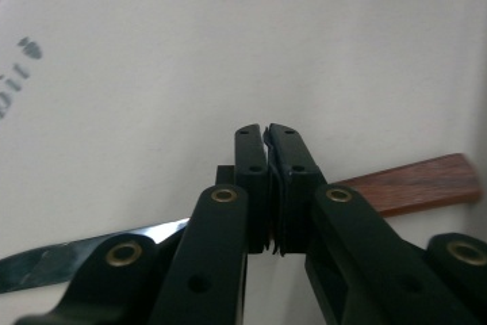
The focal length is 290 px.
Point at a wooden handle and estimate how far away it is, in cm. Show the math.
Position in the image: (434, 183)
Edges: (405, 166), (413, 211)
Span in the image = √((413 - 405)² + (211 - 166)²) = 46 px
Actual span ≈ 1.7 cm
Depth = focal length · actual span / span in the image = 290 · 1.7 / 46 = 10.7 cm
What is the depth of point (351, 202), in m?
0.072
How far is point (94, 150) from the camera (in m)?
0.132
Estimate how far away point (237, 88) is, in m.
0.131
